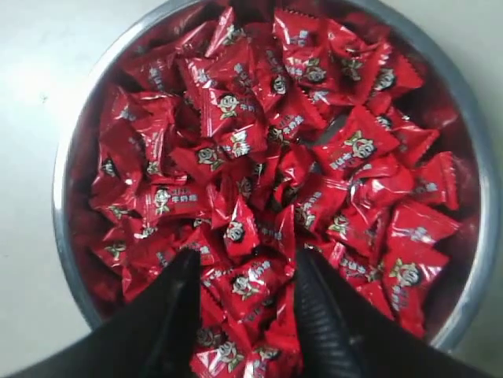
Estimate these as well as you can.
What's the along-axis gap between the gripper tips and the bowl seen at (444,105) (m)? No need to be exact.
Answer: 0.09
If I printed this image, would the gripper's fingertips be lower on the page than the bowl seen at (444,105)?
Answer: yes
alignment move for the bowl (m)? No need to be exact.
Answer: right: 0.10; up: 0.04
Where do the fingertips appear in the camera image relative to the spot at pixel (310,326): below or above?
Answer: above
